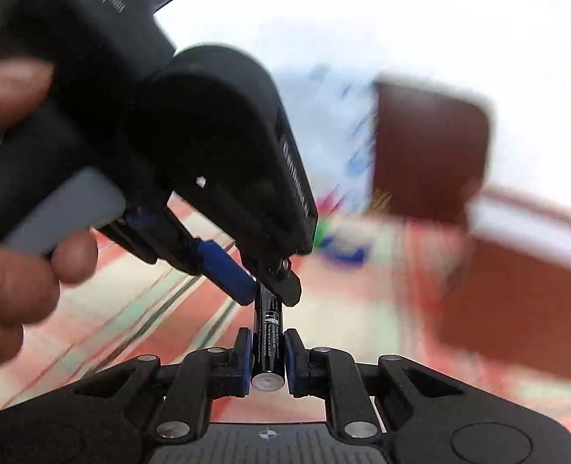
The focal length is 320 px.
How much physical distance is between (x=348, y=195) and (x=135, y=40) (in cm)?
49.0

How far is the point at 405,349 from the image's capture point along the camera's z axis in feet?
0.712

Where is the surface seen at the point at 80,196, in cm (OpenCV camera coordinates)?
(-5.8, -1.1, 7.7)

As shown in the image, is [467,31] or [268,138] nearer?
[268,138]

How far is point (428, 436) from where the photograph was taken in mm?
49

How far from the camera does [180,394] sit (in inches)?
2.53

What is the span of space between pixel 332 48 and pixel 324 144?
17.6cm

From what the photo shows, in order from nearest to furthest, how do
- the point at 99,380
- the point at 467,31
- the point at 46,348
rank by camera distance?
the point at 99,380, the point at 46,348, the point at 467,31

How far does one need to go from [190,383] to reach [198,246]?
0.108 meters

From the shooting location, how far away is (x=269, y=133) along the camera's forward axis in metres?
0.085

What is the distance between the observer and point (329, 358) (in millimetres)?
89

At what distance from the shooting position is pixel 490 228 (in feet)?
0.609

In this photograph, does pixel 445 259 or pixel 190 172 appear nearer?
pixel 190 172

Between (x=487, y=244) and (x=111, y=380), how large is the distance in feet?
0.734

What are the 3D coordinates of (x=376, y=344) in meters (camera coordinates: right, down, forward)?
(0.070, 0.084, 0.224)

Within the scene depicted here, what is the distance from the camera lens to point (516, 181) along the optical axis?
471 millimetres

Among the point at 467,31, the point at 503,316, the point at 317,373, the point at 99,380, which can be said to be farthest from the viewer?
the point at 467,31

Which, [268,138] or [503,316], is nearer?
[268,138]

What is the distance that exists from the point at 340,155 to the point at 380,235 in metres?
0.163

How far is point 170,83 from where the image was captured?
7.3 cm

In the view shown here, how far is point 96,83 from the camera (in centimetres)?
6.8

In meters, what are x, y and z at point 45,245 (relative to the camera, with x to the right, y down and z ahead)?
(-0.062, 0.002, 0.066)

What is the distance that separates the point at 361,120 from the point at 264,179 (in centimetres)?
44.8
